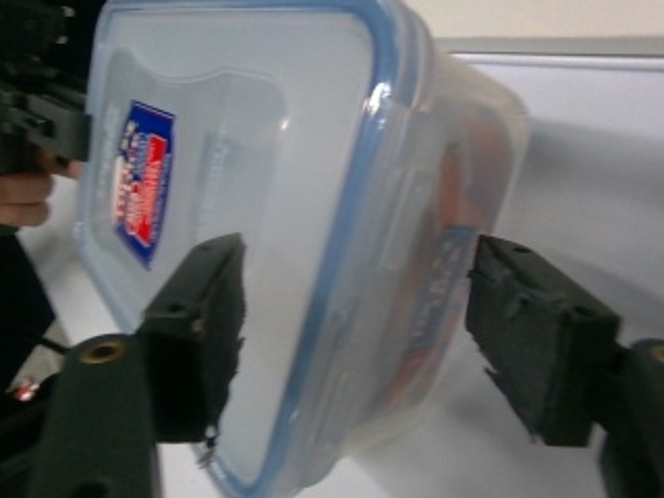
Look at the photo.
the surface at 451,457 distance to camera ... 143 millimetres
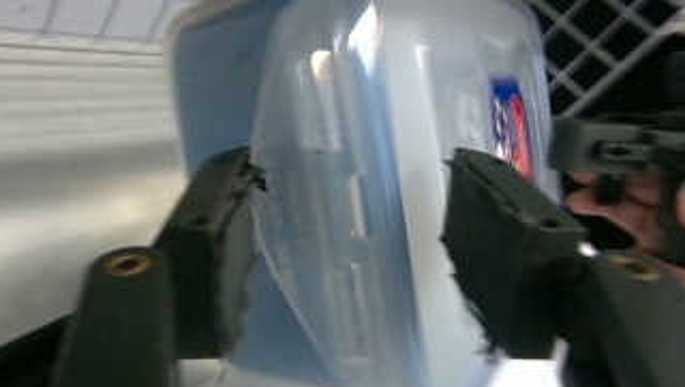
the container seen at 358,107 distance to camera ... 92 millimetres
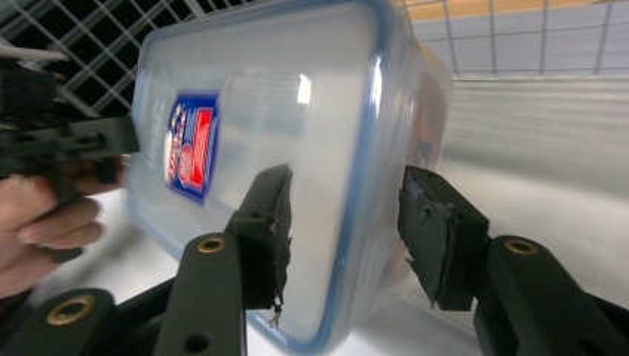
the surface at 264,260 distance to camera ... 72 millimetres
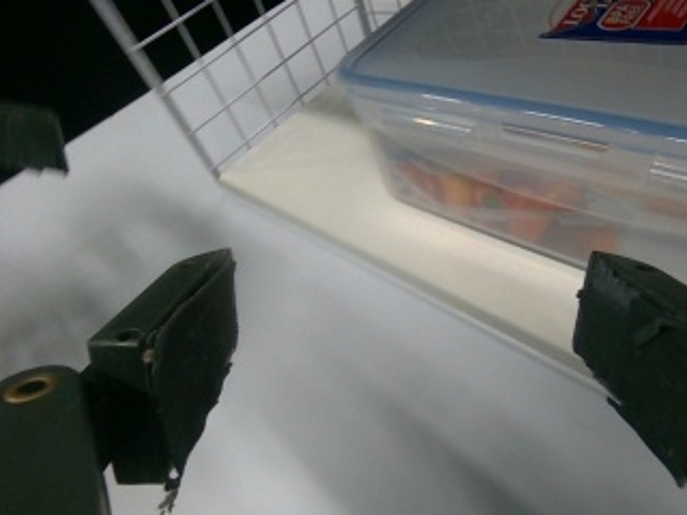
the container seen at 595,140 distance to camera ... 117 millimetres
